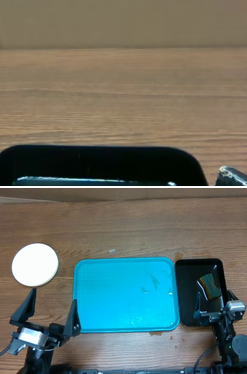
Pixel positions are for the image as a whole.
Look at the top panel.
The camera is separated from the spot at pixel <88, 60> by 58.4 centimetres.
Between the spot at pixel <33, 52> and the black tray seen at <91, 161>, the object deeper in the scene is the spot at pixel <33, 52>.
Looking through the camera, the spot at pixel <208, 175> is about 36.7 centimetres away.
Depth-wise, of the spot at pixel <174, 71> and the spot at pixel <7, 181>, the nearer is the spot at pixel <7, 181>.
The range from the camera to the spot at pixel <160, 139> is 41.1 centimetres.
